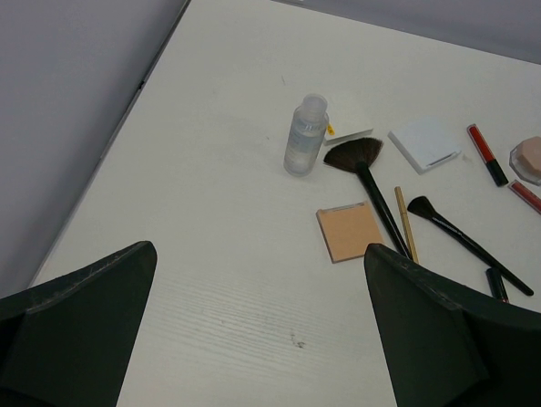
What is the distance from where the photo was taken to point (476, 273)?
421mm

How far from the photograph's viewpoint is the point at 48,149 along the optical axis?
395 mm

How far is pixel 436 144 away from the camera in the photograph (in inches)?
19.54

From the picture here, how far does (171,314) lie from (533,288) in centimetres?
42.2

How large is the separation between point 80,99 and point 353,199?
1.173 ft

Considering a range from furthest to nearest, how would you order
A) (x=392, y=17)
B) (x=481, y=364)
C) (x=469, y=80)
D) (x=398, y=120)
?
(x=392, y=17), (x=469, y=80), (x=398, y=120), (x=481, y=364)

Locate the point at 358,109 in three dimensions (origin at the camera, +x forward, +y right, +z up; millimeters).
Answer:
(514, 127, 135)

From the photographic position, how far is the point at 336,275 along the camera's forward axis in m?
0.41

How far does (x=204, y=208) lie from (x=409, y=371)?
1.159 feet

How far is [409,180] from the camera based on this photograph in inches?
18.79

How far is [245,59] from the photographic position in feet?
1.83

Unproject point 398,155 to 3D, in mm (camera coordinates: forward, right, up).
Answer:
(496, 179, 67)

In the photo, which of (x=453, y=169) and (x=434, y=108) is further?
(x=434, y=108)

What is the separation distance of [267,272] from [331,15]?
48.5 cm

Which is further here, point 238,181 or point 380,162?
point 380,162

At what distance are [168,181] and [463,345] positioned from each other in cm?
41.2

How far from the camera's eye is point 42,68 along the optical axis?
358 millimetres

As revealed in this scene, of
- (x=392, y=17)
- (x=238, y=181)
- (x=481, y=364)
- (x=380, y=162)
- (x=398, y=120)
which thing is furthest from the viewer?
(x=392, y=17)

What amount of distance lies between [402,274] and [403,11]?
26.51 inches

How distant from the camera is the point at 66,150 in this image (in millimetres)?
427

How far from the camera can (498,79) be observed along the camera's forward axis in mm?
591

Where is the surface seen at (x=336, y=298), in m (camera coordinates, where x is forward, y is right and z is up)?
(0.392, 0.073, -0.105)

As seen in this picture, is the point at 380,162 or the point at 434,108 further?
the point at 434,108
